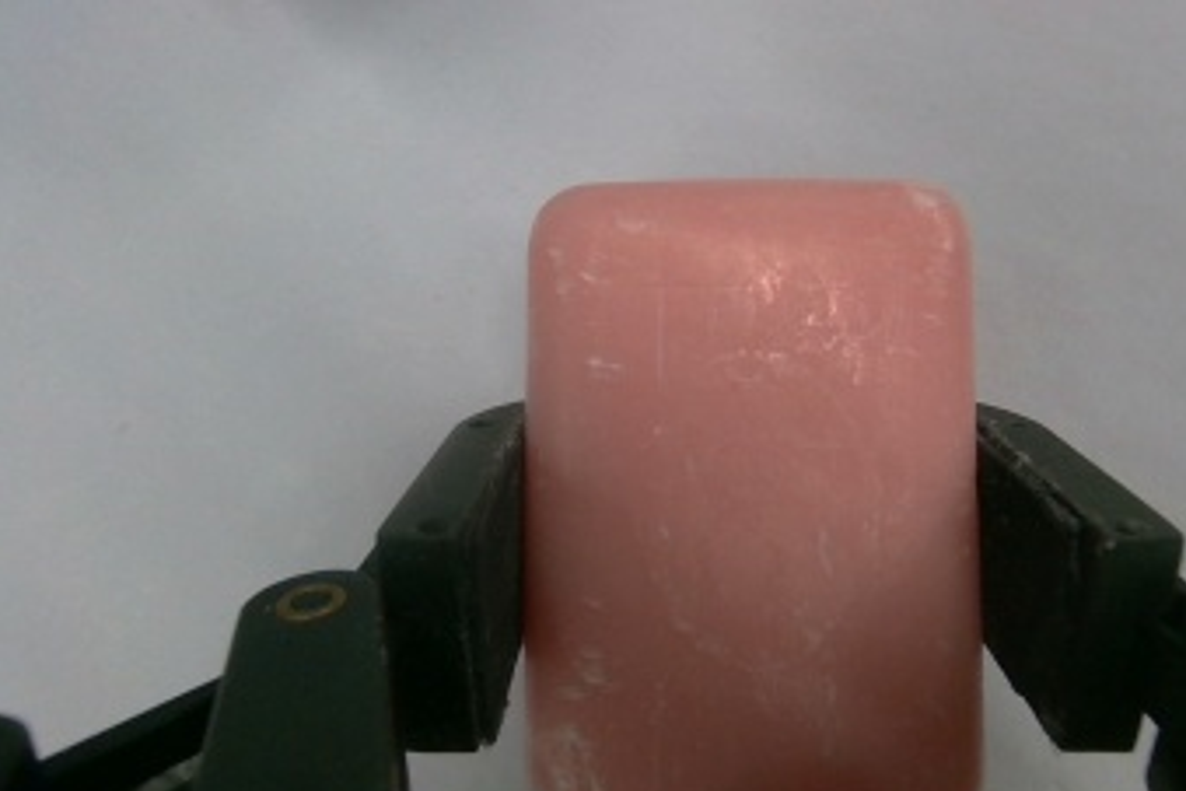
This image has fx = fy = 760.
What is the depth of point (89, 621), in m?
0.130
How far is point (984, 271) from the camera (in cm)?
13.1
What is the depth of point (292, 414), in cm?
13.2
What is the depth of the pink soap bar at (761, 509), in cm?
8.4
